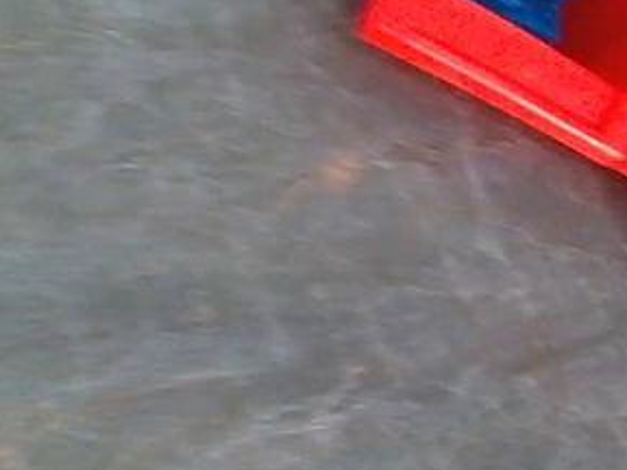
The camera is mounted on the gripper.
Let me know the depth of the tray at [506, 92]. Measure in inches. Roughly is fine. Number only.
12
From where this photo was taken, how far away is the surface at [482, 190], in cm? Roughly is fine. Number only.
33
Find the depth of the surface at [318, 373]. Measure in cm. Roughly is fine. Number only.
26
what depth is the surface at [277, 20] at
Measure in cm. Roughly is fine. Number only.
32
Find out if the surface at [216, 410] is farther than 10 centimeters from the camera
yes
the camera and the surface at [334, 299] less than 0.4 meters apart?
yes
